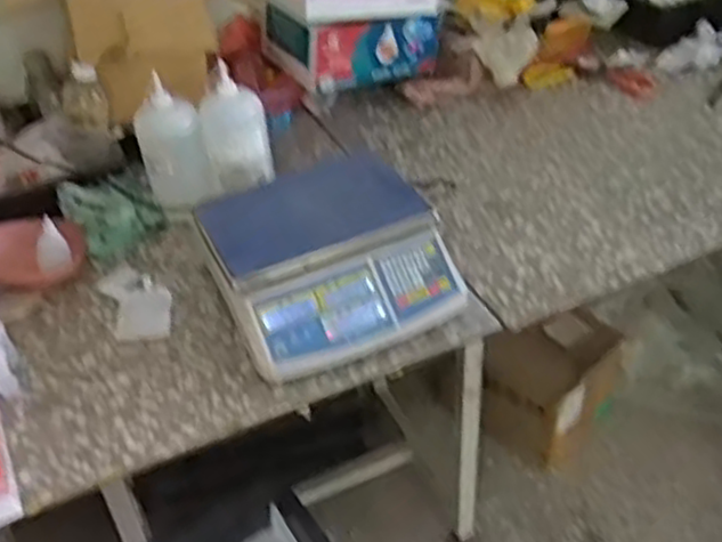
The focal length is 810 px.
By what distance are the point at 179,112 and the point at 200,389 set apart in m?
0.406

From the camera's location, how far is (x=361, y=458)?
1.626m

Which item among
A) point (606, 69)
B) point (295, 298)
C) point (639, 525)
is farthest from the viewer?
point (639, 525)

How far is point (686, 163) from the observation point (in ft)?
3.954

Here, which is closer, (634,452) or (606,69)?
(606,69)

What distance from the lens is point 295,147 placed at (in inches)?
53.26

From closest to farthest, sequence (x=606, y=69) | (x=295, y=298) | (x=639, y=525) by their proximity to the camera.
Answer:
(x=295, y=298)
(x=606, y=69)
(x=639, y=525)

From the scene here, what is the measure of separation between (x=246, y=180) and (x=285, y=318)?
33.2 cm

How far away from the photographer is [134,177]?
46.96 inches

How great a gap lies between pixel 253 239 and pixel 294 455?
730 mm

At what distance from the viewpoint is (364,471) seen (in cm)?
160.8

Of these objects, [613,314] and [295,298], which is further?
[613,314]

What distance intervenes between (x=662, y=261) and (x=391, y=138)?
1.600ft

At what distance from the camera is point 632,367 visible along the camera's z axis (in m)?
1.705

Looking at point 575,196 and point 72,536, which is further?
point 72,536

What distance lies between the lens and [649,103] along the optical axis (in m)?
1.316

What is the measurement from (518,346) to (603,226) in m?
0.495

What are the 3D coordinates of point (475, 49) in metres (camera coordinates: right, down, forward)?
(0.190, -0.371, 1.361)

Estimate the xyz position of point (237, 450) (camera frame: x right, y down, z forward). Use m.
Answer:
(-0.238, 0.344, 1.552)

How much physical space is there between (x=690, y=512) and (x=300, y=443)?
0.758 meters

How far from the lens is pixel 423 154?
1293 mm

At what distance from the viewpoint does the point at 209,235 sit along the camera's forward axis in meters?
0.991

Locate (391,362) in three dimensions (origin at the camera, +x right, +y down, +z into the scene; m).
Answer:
(0.036, 0.109, 0.970)
